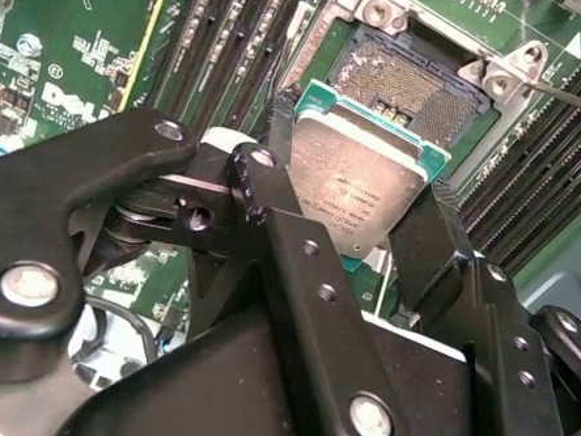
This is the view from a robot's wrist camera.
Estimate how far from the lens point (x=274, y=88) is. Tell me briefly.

Looks like 17.7 cm.

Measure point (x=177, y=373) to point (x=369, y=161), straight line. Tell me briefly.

Around 9.1 cm, point to point.

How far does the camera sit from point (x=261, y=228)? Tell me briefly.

Depth: 9.0 cm.

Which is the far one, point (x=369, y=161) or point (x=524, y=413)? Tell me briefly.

point (x=369, y=161)

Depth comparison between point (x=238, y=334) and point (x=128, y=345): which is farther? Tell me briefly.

Farther: point (x=128, y=345)

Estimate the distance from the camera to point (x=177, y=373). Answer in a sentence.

Its depth is about 6.5 cm.

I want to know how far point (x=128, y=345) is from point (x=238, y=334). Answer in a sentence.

My estimate is 23.7 cm.

